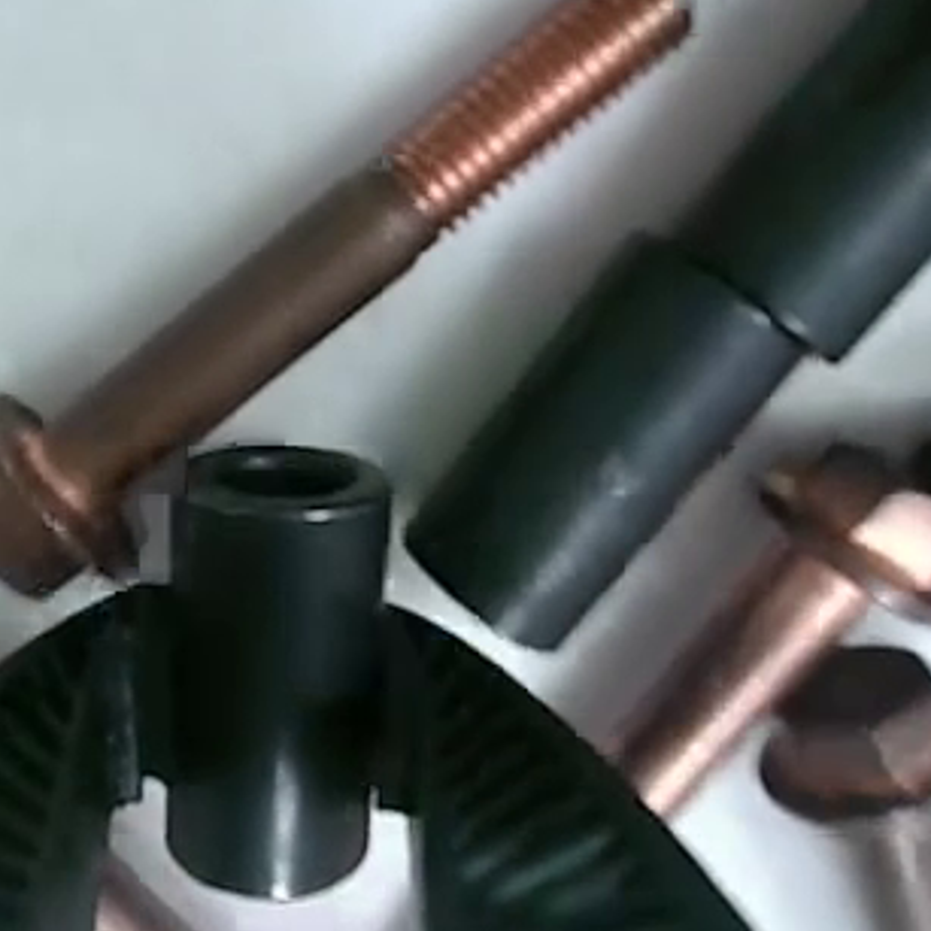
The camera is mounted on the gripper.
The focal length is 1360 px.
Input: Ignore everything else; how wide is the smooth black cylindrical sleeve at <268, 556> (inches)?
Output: 0.7 in
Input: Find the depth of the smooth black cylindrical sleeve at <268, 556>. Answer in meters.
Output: 0.109 m
